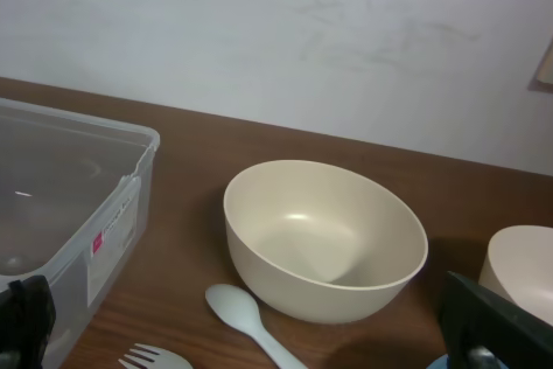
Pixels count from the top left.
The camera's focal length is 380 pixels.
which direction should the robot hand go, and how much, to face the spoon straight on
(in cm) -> Left: 0.3 centimeters and down: 15.4 centimeters
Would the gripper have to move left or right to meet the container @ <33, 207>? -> Left
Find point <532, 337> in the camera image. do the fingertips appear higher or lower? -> Higher
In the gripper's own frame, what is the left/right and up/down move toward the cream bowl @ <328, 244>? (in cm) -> Right: 9.0 centimeters and down: 16.4 centimeters
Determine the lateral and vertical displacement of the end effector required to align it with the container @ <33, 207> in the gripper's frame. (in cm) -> Left: 20.2 centimeters and down: 12.8 centimeters
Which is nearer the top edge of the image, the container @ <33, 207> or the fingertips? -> The container @ <33, 207>
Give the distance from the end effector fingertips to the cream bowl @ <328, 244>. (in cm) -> About 30.1 centimeters
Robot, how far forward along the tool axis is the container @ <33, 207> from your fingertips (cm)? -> About 24.5 centimeters
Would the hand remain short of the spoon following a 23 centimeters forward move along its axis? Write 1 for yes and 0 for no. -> 0
